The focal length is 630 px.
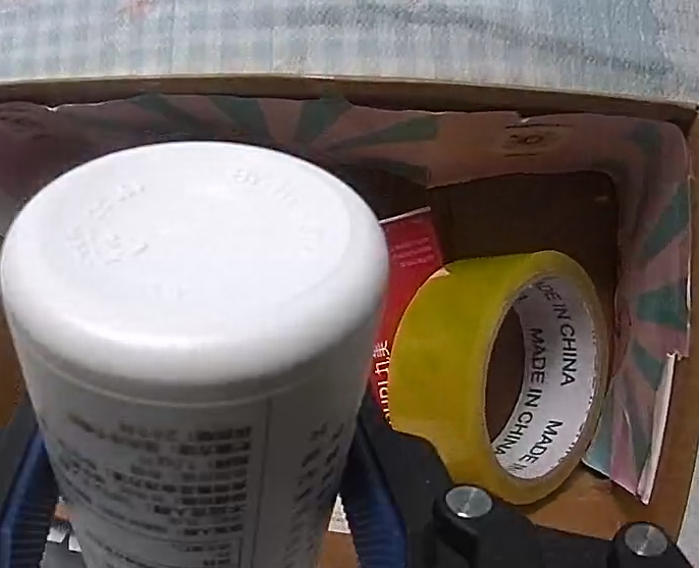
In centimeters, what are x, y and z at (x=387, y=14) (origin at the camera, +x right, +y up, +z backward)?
(2.4, 13.2, -29.3)

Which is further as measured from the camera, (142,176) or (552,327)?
(552,327)

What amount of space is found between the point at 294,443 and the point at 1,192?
25.5cm

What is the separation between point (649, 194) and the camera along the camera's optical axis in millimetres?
237

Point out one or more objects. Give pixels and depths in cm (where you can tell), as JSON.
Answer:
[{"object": "box", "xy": [693, 342], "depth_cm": 19.4}, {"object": "yellow tape roll", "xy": [499, 353]}, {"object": "white bottle", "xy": [194, 342], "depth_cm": 6.6}]

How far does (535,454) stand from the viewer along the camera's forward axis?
0.252m

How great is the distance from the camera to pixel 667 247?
0.218 meters

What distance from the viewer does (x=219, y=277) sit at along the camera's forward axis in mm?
73

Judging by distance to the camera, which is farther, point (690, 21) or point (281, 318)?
point (690, 21)

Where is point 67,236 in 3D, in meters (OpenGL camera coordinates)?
(-0.036, 0.006, -0.075)

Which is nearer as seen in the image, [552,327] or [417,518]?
[417,518]

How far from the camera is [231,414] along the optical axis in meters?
0.070

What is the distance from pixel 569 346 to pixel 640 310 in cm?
3.6

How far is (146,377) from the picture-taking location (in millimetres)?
65

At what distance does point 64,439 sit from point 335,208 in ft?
0.159

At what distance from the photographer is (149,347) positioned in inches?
2.55

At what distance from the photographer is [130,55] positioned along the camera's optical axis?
308mm

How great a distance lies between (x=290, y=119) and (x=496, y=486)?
157 mm
